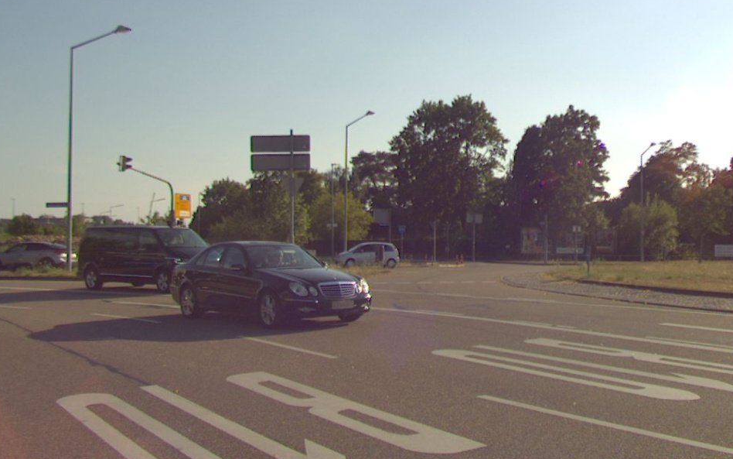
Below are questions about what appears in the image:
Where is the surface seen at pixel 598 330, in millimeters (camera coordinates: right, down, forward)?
(3762, 1584, 12165)

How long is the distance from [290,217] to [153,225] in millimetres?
9817

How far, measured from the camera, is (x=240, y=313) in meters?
13.6

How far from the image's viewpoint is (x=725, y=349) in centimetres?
962

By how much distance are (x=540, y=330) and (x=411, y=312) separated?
4341 millimetres

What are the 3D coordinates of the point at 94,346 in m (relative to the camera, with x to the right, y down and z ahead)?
(-3.88, 1.64, 11.81)

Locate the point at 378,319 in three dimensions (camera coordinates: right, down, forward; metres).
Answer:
(0.26, 1.65, 14.64)

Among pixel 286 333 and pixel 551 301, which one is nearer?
pixel 286 333

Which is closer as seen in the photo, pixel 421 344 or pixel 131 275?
pixel 421 344

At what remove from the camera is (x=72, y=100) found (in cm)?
3511

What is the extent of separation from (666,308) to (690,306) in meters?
0.50

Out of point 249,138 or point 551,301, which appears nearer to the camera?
point 551,301

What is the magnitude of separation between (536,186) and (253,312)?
221 ft

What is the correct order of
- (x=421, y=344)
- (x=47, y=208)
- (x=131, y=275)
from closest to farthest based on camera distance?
(x=421, y=344) → (x=131, y=275) → (x=47, y=208)

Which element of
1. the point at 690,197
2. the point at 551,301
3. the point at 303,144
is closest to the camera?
the point at 551,301

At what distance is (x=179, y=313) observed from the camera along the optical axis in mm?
15568

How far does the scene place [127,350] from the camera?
37.3 ft

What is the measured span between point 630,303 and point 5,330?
40.2 ft

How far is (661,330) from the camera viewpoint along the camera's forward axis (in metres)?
11.9

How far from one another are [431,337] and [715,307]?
22.5ft

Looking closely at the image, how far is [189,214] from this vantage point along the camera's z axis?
51.5 metres

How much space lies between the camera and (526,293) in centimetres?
2074

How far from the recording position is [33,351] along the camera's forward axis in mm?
11547
